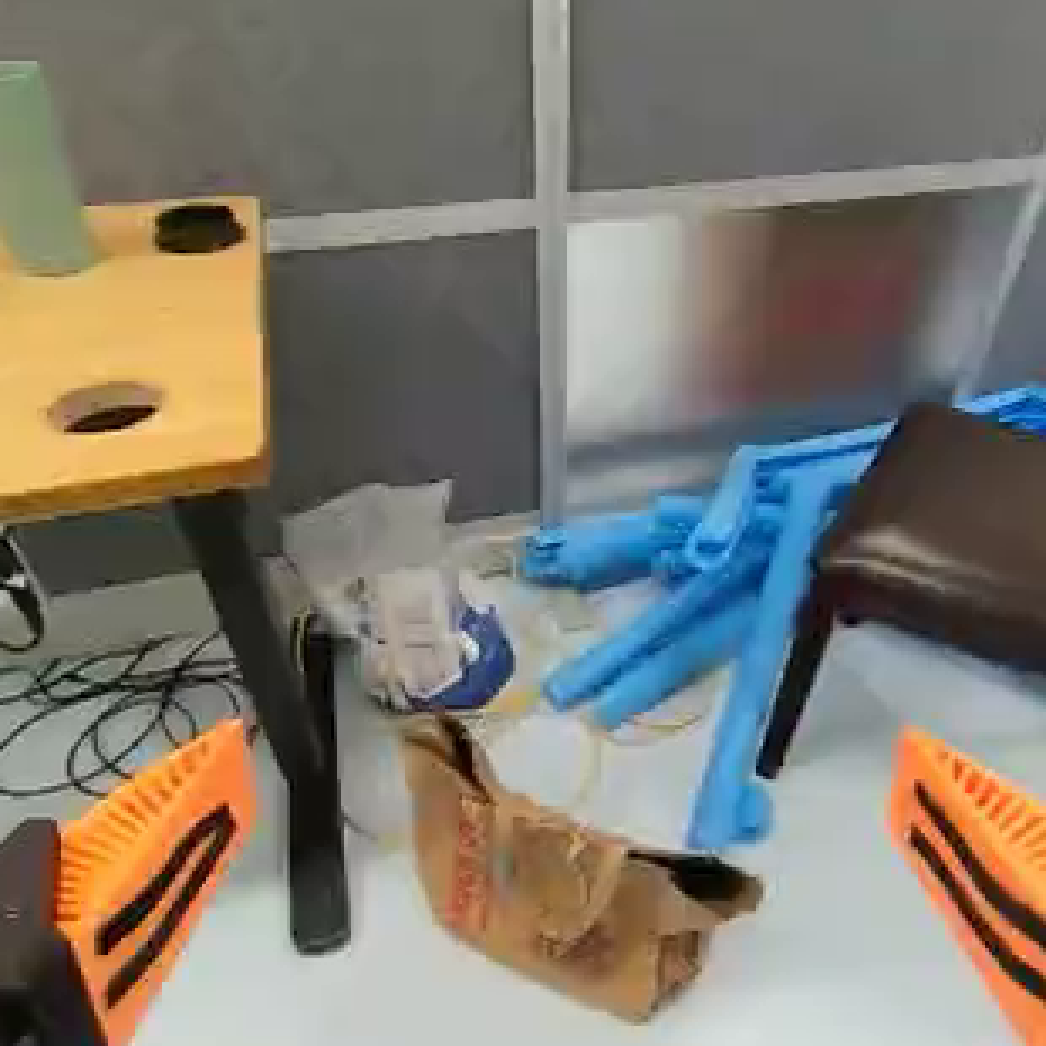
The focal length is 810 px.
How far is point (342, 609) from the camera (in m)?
1.188
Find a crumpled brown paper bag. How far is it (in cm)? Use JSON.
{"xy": [561, 868], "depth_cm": 81.5}
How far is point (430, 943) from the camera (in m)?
0.985
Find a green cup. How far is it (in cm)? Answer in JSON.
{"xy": [18, 163], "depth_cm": 70.2}
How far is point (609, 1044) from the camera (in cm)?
90.2
